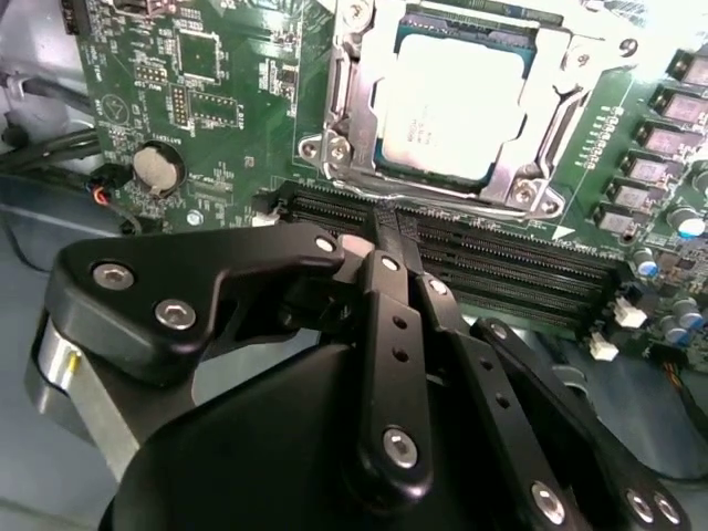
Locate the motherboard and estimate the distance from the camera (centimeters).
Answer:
[199,90], 16.8 centimeters

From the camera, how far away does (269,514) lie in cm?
5.4

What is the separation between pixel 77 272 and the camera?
6.9cm

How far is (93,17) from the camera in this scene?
16.0cm

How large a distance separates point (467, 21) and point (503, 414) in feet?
0.37

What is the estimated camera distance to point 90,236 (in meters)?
0.21

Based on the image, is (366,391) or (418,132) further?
(418,132)

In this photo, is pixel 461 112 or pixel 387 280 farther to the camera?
pixel 461 112

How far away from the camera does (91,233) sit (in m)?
0.21

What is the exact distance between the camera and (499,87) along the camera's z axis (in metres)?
0.14

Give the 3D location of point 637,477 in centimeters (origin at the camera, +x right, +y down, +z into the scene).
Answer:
(5.4, 4.1, 8.3)

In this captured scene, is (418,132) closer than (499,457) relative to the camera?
No

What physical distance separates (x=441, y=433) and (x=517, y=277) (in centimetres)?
12.0

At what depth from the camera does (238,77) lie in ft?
0.53

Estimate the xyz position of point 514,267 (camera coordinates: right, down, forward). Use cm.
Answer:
(6.7, 0.2, 18.1)

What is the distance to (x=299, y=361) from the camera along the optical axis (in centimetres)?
8.0

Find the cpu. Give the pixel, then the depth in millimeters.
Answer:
(447, 101), 143 millimeters

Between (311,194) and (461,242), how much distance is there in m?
0.07

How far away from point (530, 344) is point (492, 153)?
0.308ft
